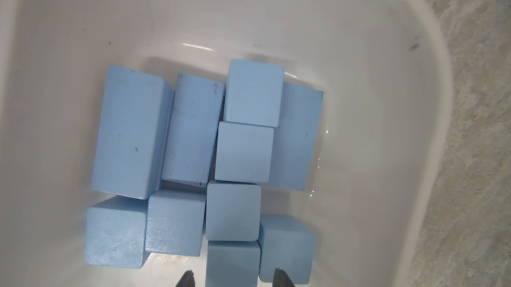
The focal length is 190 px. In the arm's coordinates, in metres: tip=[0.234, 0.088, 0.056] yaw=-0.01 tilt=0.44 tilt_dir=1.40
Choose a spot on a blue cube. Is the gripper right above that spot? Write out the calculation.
Blue cube: pixel (230, 269)
Going straight down, the gripper lands at: (233, 265)
Error right in the picture ≈ -0.002 m
Error up in the picture ≈ -0.002 m
Picture right, in the arm's axes = (cos(yaw), sin(yaw)) = (cos(-0.01), sin(-0.01)) = (1.000, -0.010)
Picture up, in the arm's axes = (-sin(yaw), cos(yaw)) = (0.010, 1.000)
Move = error right × picture right + error up × picture up = -0.002 × (1.000, -0.010) + (-0.002) × (0.010, 1.000) = (-0.002, -0.002) m
New position = tip + move = (0.234, 0.088) + (-0.002, -0.002) = (0.232, 0.086) m
Length of the move = √((-0.002)² + (-0.002)²) = 0.003 m
Lined up (within 0.02 m)? 0.003 < 0.02, so yes
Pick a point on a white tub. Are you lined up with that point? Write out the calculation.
White tub: pixel (57, 32)
Going straight down, the gripper lands at: (233, 265)
Error right in the picture ≈ -0.071 m
Error up in the picture ≈ 0.101 m
Picture right, in the arm's axes = (cos(yaw), sin(yaw)) = (cos(-0.01), sin(-0.01)) = (1.000, -0.010)
Picture up, in the arm's axes = (-sin(yaw), cos(yaw)) = (0.010, 1.000)
Move = error right × picture right + error up × picture up = -0.071 × (1.000, -0.010) + 0.101 × (0.010, 1.000) = (-0.070, 0.102) m
New position = tip + move = (0.234, 0.088) + (-0.070, 0.102) = (0.164, 0.190) m
Length of the move = √((-0.070)² + 0.102²) = 0.124 m
Lined up (within 0.02 m)? 0.124 ≥ 0.02, so no
